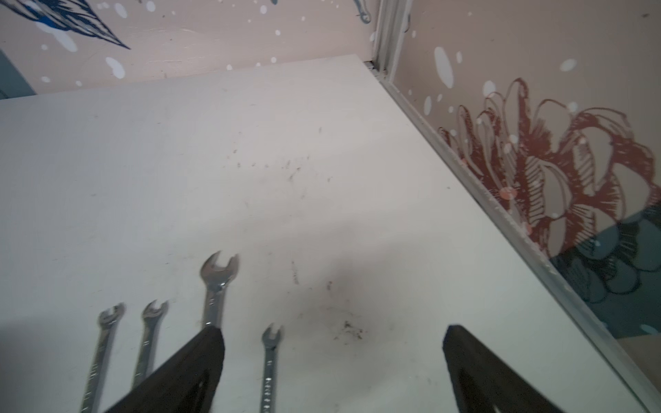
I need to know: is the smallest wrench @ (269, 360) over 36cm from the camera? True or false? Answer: False
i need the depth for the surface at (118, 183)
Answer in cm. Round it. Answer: Close to 27cm.
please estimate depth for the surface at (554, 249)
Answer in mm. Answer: The camera is 278mm from the surface at (554, 249).
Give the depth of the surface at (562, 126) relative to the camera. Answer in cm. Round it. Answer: 24cm from the camera.
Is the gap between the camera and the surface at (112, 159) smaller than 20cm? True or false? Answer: False
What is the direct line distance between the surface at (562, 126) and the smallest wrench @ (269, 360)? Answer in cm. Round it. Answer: Close to 35cm.
